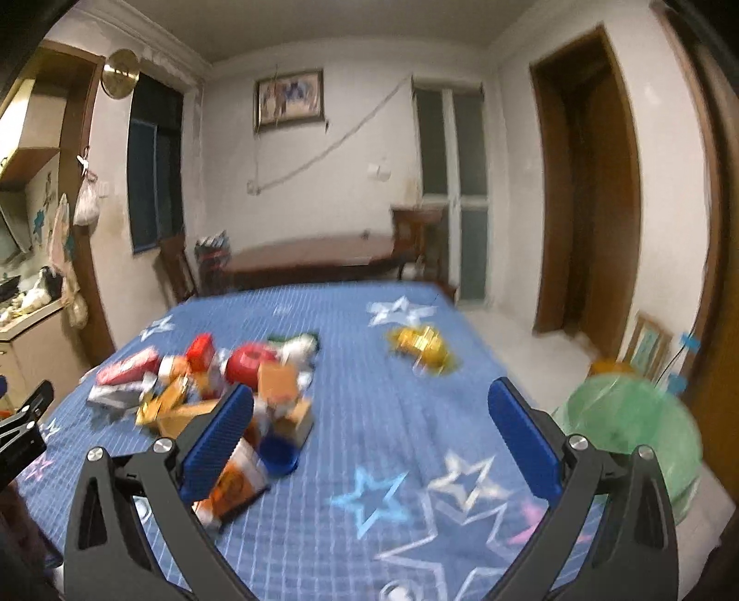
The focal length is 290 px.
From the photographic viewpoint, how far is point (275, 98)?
68.78 inches

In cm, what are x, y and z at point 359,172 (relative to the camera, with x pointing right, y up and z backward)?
(-11.0, 103.7, -203.0)

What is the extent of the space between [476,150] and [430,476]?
247.2 cm

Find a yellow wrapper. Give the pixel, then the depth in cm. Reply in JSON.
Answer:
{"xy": [423, 345], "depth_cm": 39.2}

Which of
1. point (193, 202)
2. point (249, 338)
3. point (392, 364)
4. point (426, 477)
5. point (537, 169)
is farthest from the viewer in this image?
point (193, 202)

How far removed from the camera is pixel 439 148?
2027 mm

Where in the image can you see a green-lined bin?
[633, 430]

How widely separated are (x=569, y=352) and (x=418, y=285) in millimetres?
1555

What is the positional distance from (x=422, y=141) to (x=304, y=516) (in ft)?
7.883

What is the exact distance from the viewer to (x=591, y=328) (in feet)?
5.522

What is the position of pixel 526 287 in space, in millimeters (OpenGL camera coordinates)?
(1215, 148, -2025)

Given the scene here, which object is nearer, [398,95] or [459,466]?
[459,466]

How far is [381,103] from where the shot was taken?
1.837 m

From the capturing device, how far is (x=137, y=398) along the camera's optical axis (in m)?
0.281

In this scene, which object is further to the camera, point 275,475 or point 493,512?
point 275,475

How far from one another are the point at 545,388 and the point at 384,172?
1.876 meters

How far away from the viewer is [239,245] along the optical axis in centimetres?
216.3

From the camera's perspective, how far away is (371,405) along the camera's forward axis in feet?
1.079

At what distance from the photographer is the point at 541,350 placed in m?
1.696
